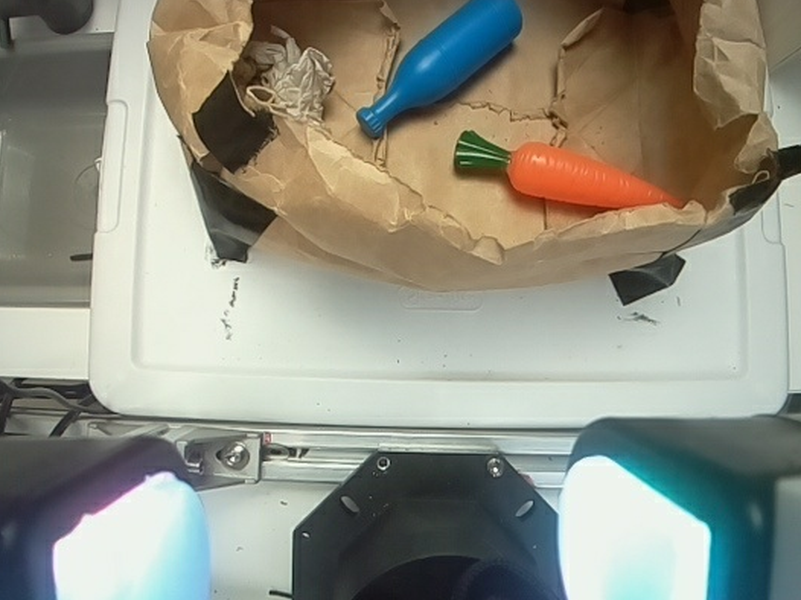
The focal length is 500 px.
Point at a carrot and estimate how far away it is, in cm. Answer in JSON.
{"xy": [585, 177], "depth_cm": 26.9}
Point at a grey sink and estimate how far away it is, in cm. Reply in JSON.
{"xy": [6, 177], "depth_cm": 37.9}
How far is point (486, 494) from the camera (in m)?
0.260
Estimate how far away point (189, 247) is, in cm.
29.6
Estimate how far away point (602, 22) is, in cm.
28.6
